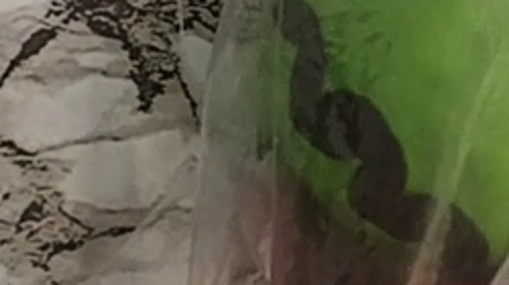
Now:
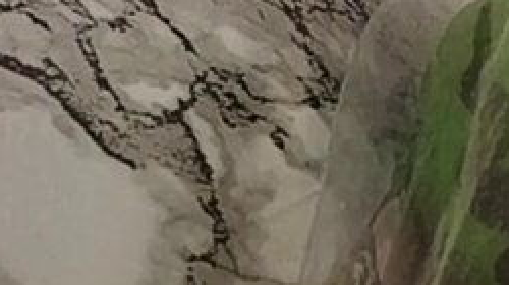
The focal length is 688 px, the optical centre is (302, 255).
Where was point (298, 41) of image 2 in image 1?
out of view
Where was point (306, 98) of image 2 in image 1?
out of view
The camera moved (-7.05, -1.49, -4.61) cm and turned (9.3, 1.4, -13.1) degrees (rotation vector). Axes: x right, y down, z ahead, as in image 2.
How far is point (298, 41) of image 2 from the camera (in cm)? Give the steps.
Same point in image 1: out of view, so can't triangulate
Depth ~ 12.5 cm
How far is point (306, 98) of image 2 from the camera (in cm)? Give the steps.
Same point in image 1: out of view, so can't triangulate
Depth ~ 12.6 cm
